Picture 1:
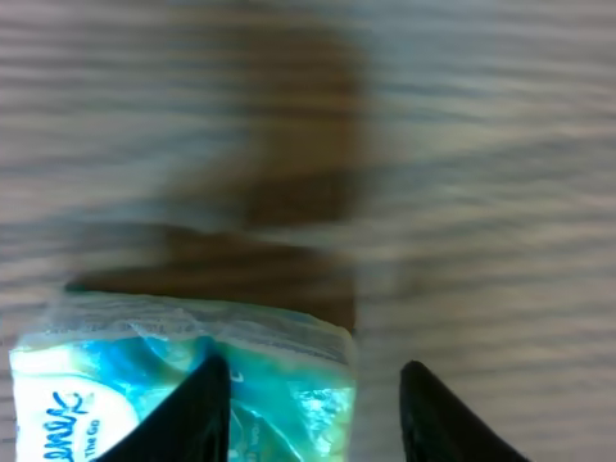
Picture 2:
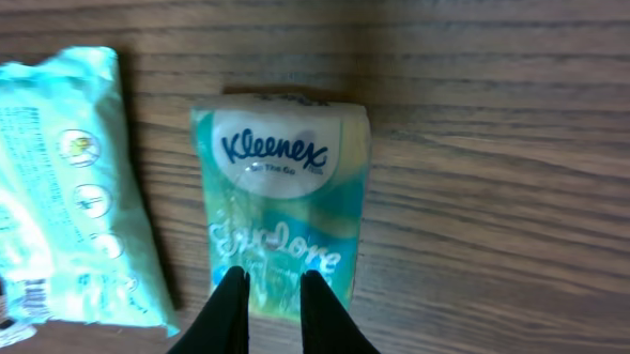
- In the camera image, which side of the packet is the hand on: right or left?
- Right.
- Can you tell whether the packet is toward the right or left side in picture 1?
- Left.
